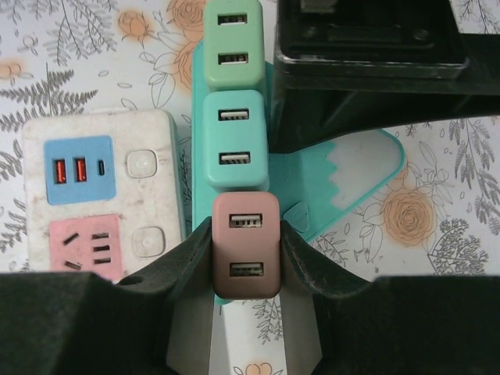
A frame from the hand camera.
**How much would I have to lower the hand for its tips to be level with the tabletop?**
about 4.9 centimetres

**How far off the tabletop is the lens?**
about 19.9 centimetres

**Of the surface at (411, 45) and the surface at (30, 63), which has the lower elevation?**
the surface at (30, 63)

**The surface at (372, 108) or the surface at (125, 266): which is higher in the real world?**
the surface at (372, 108)

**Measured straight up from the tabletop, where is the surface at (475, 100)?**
about 11.6 centimetres

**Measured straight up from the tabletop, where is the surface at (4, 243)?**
about 0.0 centimetres

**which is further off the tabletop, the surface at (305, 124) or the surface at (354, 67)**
the surface at (354, 67)

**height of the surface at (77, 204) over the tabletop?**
about 3.0 centimetres

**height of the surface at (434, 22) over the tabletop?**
about 12.8 centimetres

